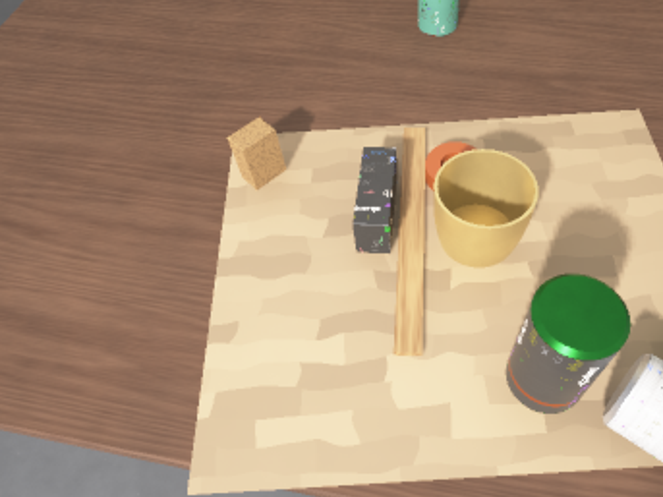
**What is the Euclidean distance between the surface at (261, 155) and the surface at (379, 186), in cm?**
13.4

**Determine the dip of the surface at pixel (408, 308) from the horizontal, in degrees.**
0

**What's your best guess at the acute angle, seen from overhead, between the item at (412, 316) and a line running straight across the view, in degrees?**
84

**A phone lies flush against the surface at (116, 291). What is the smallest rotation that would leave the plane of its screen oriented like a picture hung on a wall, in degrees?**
90

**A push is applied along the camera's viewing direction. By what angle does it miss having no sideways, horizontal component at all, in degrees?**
35

